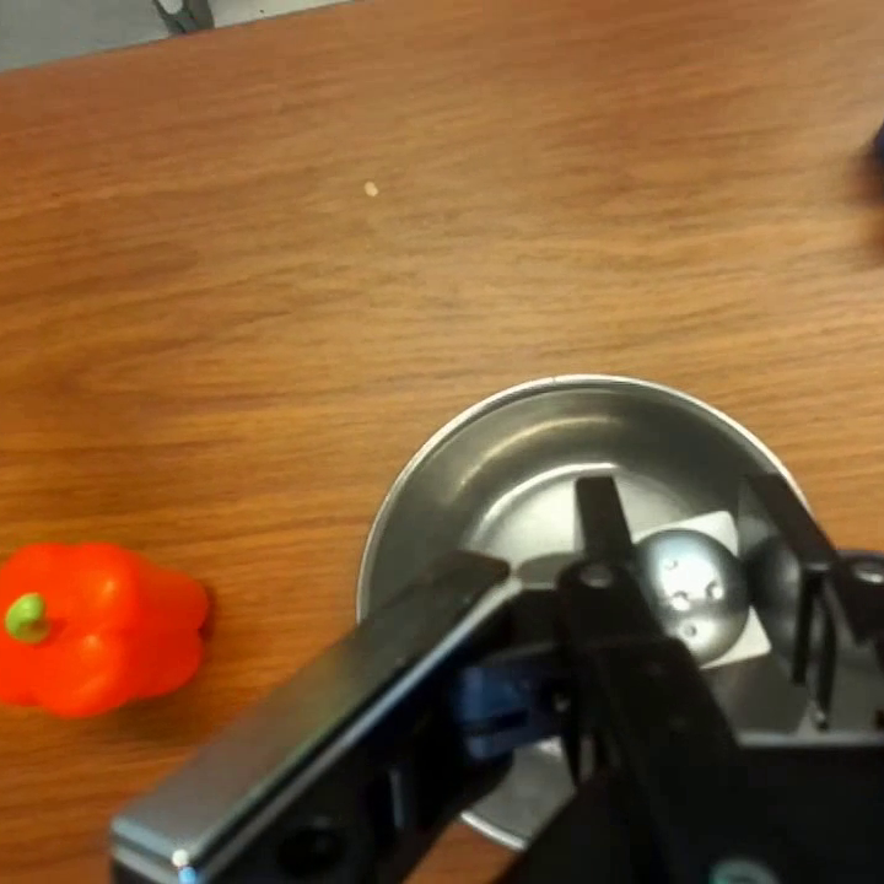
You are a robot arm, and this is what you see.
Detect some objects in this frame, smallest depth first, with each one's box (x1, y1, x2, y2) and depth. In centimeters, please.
silver ball: [635, 528, 749, 663]; 15.8 cm
metal bowl: [357, 376, 787, 847]; 27.2 cm

